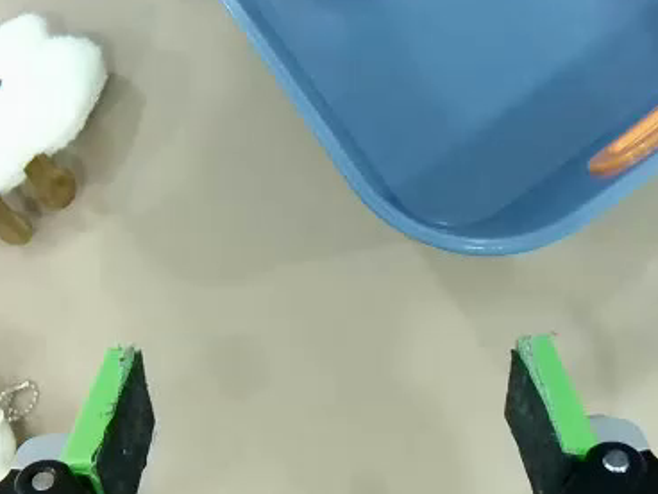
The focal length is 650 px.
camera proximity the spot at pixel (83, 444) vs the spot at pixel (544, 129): the spot at pixel (83, 444)
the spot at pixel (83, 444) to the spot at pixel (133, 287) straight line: 15 cm
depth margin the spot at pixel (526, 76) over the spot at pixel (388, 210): 9 cm
